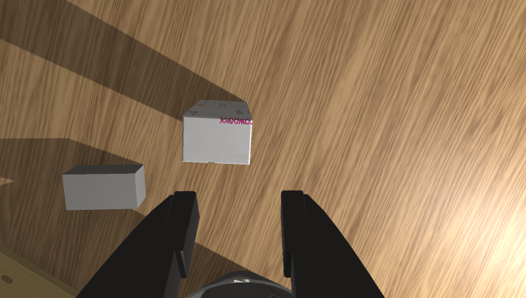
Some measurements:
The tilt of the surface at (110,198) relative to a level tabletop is 0 degrees.
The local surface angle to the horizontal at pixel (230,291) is 0 degrees.
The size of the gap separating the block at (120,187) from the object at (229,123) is 5.4 cm.
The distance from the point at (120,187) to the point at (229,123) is 12.8 cm.
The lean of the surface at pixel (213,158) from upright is 89 degrees.
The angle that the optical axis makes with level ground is 77 degrees.
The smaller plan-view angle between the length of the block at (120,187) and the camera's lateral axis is 0 degrees.
